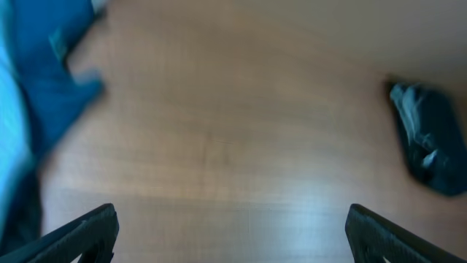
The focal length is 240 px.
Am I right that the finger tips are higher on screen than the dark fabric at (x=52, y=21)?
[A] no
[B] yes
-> [A] no
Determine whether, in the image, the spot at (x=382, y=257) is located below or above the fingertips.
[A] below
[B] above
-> [A] below
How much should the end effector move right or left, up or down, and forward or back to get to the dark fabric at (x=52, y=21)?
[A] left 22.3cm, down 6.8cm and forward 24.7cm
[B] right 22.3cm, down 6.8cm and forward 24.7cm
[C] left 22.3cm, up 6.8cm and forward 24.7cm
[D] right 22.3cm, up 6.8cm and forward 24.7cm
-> [C] left 22.3cm, up 6.8cm and forward 24.7cm
